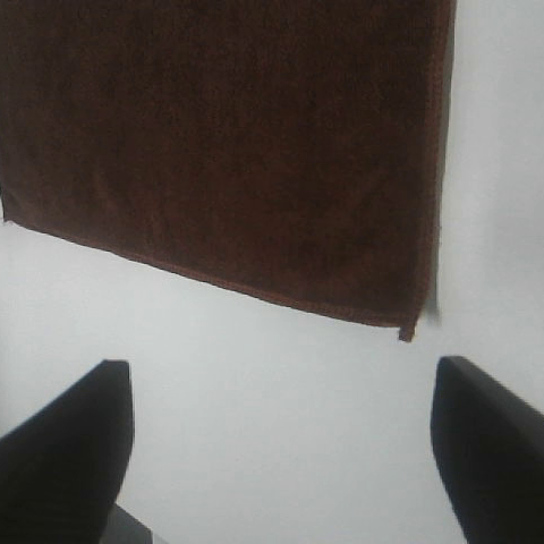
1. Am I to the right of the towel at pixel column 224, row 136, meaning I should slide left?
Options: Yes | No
Yes
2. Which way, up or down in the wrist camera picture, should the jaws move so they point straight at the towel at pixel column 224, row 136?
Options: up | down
up
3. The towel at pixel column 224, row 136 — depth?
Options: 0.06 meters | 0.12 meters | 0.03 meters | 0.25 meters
0.25 meters
